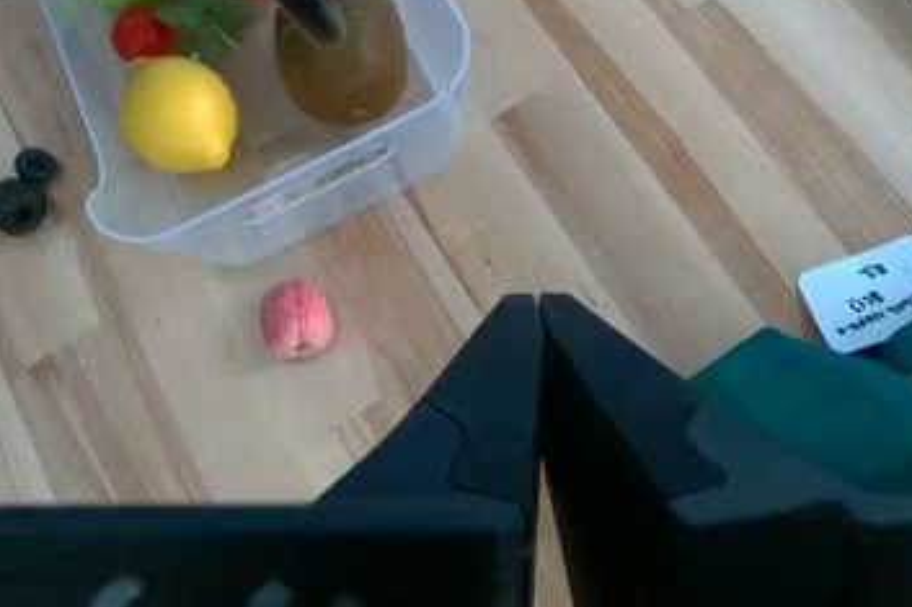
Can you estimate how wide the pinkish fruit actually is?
2.8 cm
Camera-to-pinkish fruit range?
32.9 cm
